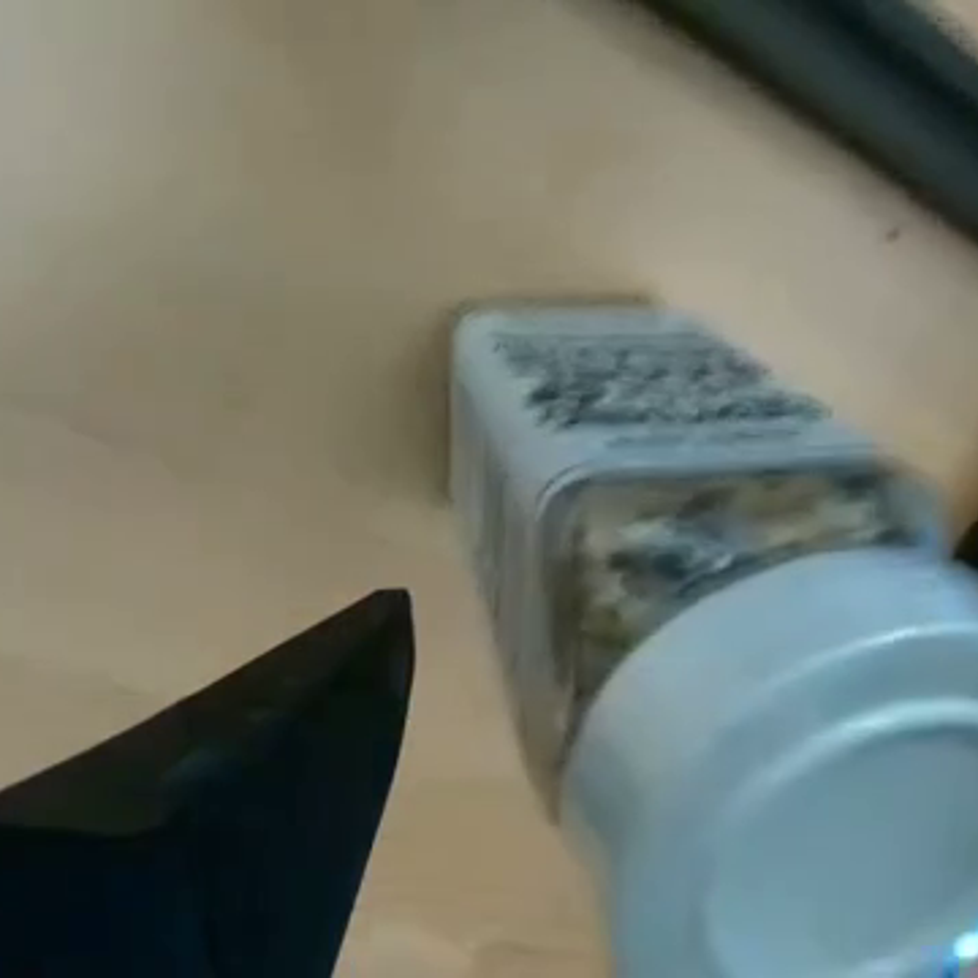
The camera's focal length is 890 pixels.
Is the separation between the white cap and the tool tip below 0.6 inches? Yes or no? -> no
